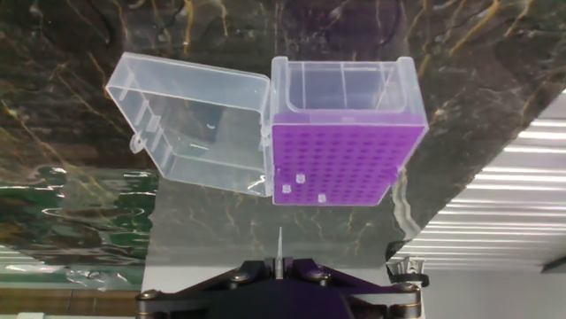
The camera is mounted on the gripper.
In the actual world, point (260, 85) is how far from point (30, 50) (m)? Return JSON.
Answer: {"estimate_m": 0.129}
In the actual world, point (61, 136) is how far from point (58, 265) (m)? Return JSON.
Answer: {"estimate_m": 0.525}
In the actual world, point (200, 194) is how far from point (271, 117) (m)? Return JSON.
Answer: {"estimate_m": 0.233}
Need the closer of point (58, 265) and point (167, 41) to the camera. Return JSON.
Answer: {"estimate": "point (167, 41)"}
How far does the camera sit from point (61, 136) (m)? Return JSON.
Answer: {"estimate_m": 0.308}
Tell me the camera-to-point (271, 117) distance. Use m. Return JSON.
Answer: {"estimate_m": 0.207}
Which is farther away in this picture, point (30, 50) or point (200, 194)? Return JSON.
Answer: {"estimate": "point (200, 194)"}
